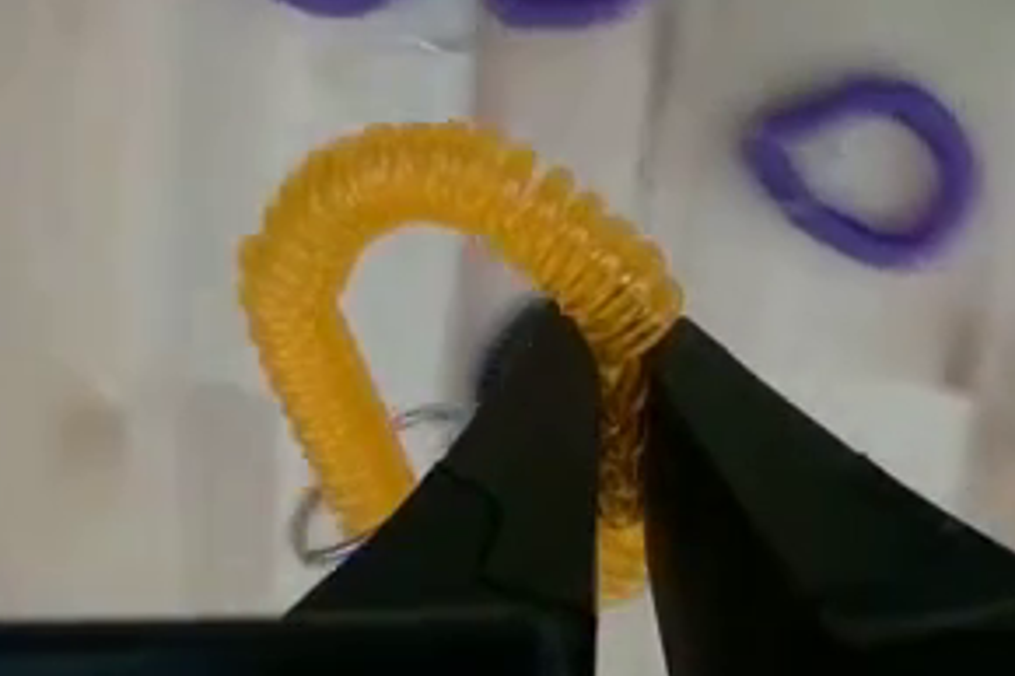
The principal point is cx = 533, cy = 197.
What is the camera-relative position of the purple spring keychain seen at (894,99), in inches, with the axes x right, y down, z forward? (3.4, -0.8, 10.4)
